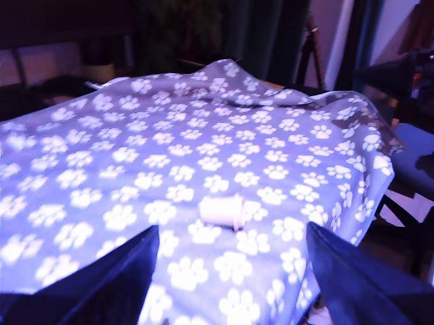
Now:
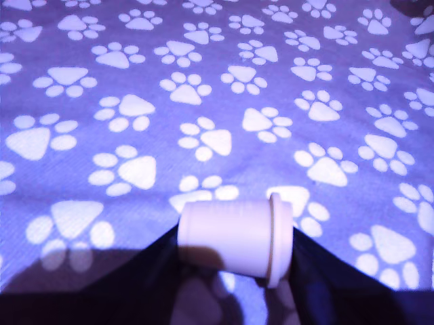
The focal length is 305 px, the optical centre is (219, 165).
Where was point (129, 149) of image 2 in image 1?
[182, 186]
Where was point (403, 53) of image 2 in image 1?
[335, 148]
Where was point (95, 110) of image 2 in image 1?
[169, 172]
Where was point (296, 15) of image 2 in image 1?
[275, 129]
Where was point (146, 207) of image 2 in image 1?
[188, 204]
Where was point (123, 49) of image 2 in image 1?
[182, 147]
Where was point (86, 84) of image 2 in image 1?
[166, 161]
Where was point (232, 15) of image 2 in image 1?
[239, 130]
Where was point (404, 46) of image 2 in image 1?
[337, 144]
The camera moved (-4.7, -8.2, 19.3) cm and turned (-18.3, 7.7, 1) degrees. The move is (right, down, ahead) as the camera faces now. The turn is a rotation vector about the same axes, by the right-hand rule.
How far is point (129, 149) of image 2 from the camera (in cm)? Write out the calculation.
Same point in image 1: (182, 186)
Lens distortion: small
With the camera's turn undone = (182, 186) rotated by (18.3, -7.7, -1) degrees = (137, 87)
Disparity in y = 87 − 149 = -62 px
Pixels from centre = 87 − 165 = -78 px
Depth = (focal length × move down − pixels from centre × move ahead) / disparity = (305 × (-8.2) − (-78) × 19.3) / (-62) = (-2501 − (-1505.4)) / (-62) = -995.6 / (-62) = 16.1 cm
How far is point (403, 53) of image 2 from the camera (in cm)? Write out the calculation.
Same point in image 1: (335, 148)
Lens distortion: small
With the camera's turn undone = (335, 148) rotated by (18.3, -7.7, -1) degrees = (295, 46)
Disparity in x = 295 − 403 = -108 px
Pixels from centre = 295 − 219 = 76 px
Depth = (focal length × move right − pixels from centre × move ahead) / disparity = (305 × (-4.7) − 76 × 19.3) / (-108) = (-1433.5 − 1466.8) / (-108) = -2900.3 / (-108) = 26.9 cm
